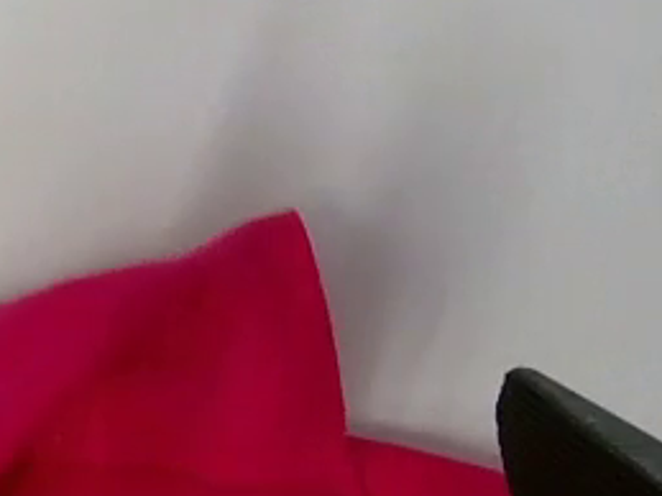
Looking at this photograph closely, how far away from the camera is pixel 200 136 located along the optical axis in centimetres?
27.1

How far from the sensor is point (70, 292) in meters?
0.257

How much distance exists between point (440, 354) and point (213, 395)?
6.0 centimetres

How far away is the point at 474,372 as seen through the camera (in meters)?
0.264

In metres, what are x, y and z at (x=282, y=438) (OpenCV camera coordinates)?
(-0.013, 0.049, 0.258)

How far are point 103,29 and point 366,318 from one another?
10.8 centimetres

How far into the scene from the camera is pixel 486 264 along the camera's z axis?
26.6cm

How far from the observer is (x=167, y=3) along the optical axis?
275mm

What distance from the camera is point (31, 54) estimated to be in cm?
27.5

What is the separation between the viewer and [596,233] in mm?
266

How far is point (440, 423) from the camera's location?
263 millimetres

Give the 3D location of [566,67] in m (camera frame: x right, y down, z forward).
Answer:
(0.061, -0.047, 0.270)

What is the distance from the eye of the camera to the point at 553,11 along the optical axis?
0.892ft

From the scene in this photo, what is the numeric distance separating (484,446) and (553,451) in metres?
0.134

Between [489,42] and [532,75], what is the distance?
0.014 m

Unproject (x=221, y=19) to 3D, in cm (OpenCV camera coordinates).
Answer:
(-3.1, -6.3, 27.4)

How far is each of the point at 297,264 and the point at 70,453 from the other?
3.10 inches

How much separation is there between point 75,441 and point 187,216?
0.221ft
